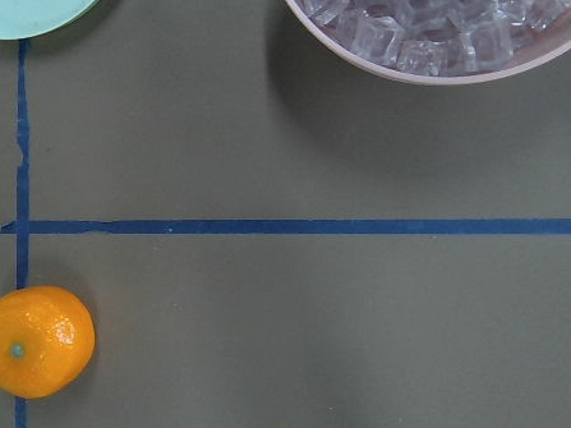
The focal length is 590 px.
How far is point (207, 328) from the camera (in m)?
0.415
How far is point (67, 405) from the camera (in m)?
0.430
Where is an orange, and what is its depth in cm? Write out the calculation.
Location: (37, 335)
Edges: (37, 286), (37, 397)
Apparent size = 397 − 286 = 111 px
Physical size ≈ 7.2 cm
Distance = focal length × physical size / apparent size = 590 × 7.2 / 111 = 38.3 cm
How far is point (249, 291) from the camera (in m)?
0.411
